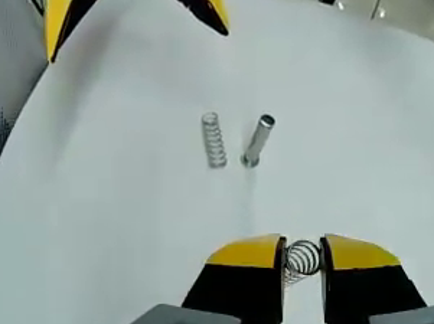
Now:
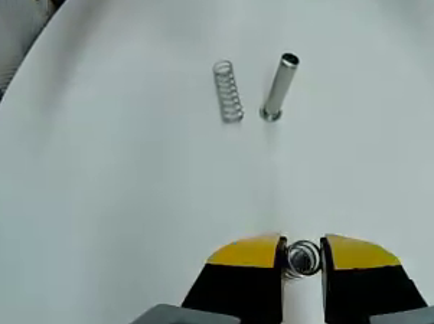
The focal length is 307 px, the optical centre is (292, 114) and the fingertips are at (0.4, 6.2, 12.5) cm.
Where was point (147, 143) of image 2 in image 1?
[144, 182]
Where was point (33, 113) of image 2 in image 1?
[40, 149]
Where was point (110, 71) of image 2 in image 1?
[111, 116]
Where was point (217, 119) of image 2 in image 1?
[204, 164]
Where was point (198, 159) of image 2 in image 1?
[187, 197]
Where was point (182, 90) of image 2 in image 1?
[174, 136]
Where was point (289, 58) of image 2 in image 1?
[266, 119]
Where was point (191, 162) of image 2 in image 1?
[181, 199]
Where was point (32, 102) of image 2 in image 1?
[39, 139]
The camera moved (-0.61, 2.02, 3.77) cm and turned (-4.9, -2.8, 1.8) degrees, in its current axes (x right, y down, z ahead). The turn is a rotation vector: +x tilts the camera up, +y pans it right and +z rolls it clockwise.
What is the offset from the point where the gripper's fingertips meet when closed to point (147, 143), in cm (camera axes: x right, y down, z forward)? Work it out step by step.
Same point in image 1: (144, 182)
Lens distortion: too large to triangulate
Depth by eye ≈ 18.8 cm
Right of the camera ≈ -9.7 cm
Down from the camera ≈ 1.9 cm
From the fingertips = (right, down, depth) - fingertips = (-9.7, 1.9, 18.8) - (0.4, 6.2, 12.5) = (-10.1, -4.3, 6.3) cm
Between the fingers? no
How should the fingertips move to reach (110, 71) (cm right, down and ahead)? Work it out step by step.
Same point in image 1: (111, 116)
Lens distortion: too large to triangulate
Depth by eye ≈ 21.5 cm
Right of the camera ≈ -14.8 cm
Down from the camera ≈ -3.5 cm
From the fingertips = (right, down, depth) - fingertips = (-14.8, -3.5, 21.5) - (0.4, 6.2, 12.5) = (-15.2, -9.7, 9.0) cm
Between the fingers? no
